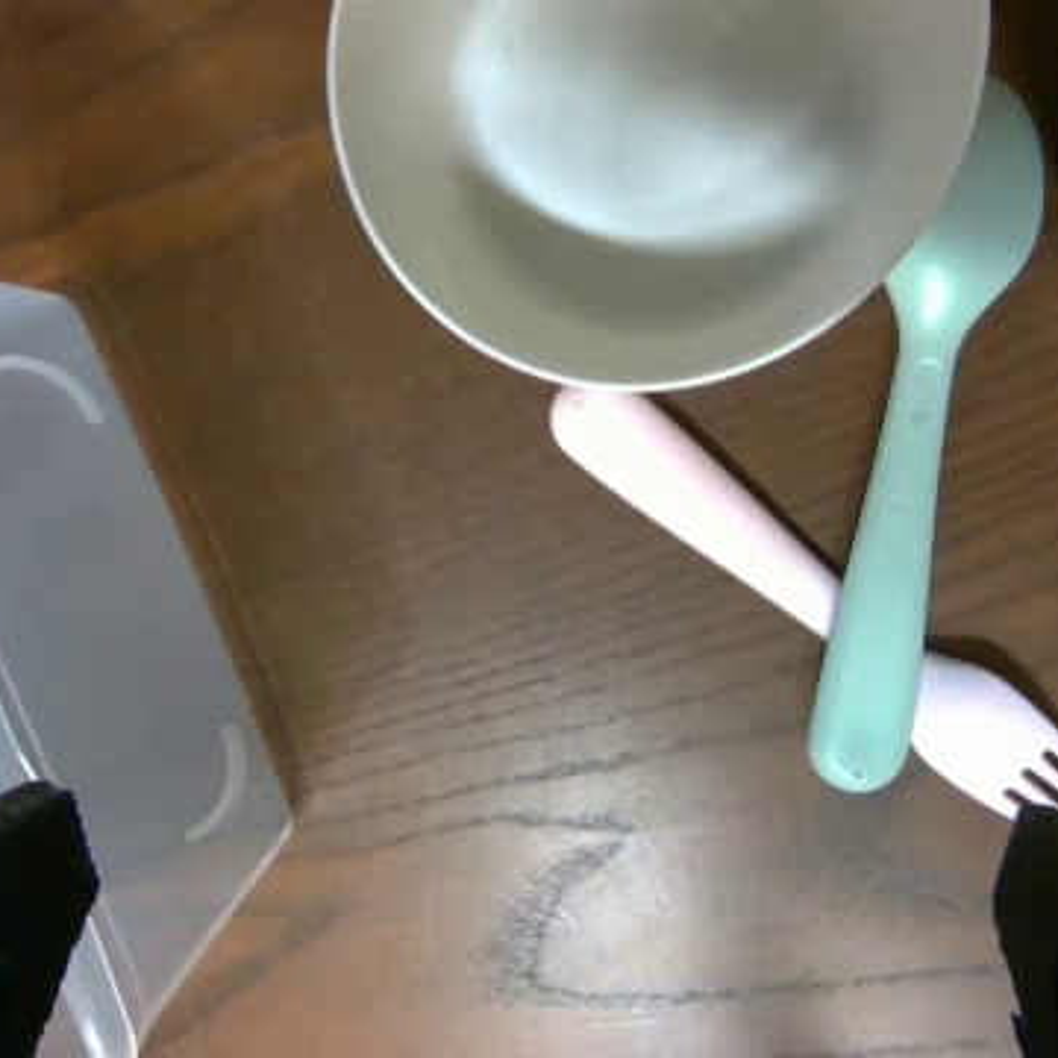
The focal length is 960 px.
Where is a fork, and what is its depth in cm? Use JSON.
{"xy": [991, 745], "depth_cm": 21.7}
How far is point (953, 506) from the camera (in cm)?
21.7
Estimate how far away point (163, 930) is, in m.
0.196
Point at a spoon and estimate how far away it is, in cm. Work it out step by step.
Pixel: (965, 260)
Edge pixels: (829, 782), (1004, 87)
Apparent size = √((1004 − 829)² + (782 − 87)²) = 717 px
Actual size ≈ 15.7 cm
Distance = focal length × actual size ÷ apparent size = 960 × 15.7 ÷ 717 = 21.0 cm
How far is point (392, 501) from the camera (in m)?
0.244
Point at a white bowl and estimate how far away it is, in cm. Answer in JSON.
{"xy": [650, 171], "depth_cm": 21.9}
